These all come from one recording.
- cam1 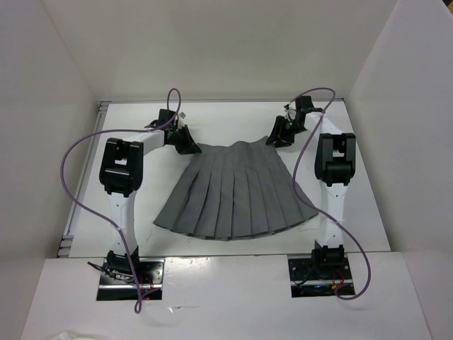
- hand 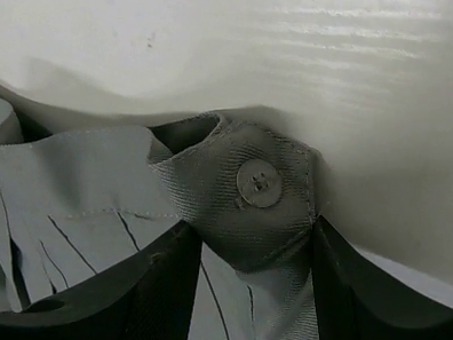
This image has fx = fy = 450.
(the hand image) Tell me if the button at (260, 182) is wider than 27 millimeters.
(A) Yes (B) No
B

